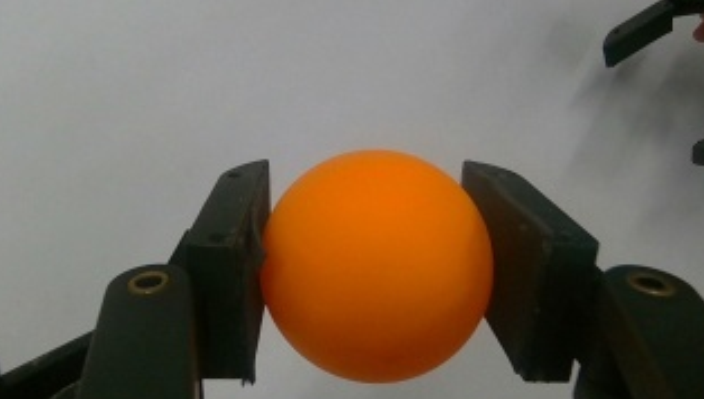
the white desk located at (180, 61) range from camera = 26 centimeters
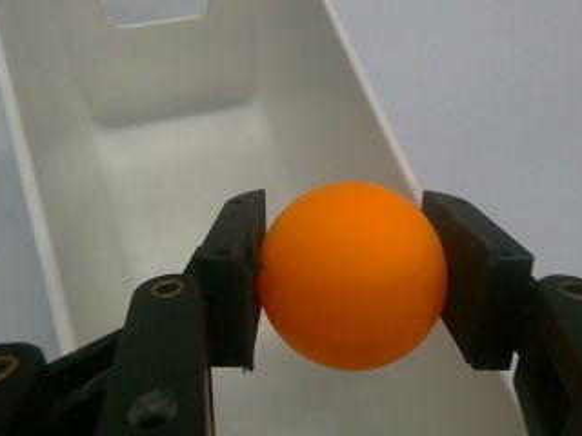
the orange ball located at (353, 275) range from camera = 8 centimeters
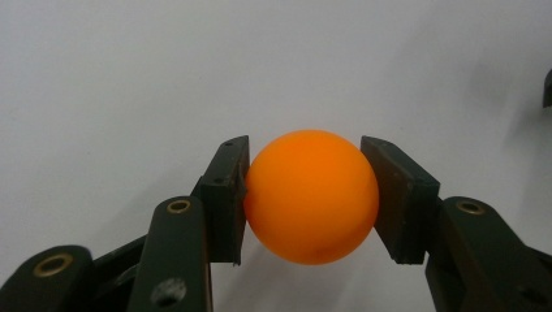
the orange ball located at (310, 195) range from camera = 8 centimeters
